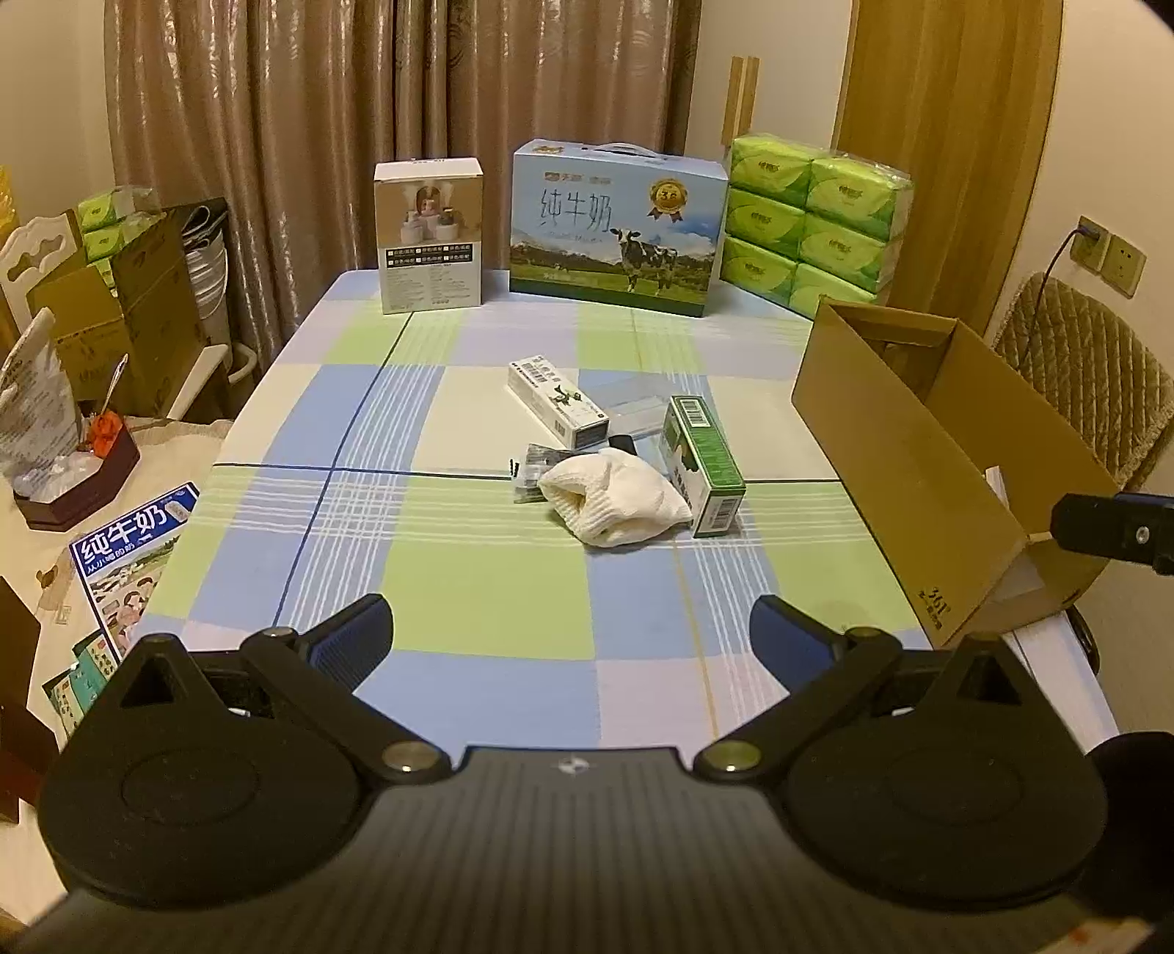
If the green box seen at (703,463) had to go to where the small dark packet seen at (530,469) is, what would the move be in the camera's left/right, up/down and forward/back directions? Give it in inches. Positive means right and down and forward. Answer: -5.2, 0.2, 1.4
camera frame: the location of the white box seen at (556,403) relative to the small dark packet seen at (530,469), as left/right, up/down, forward/back distances? Give it in inches. Use signs: + is right and down and forward. Answer: 0.7, -2.4, 2.3
Does the white sock stay within the width that fits between gripper fingers opened to 2in? Answer: no
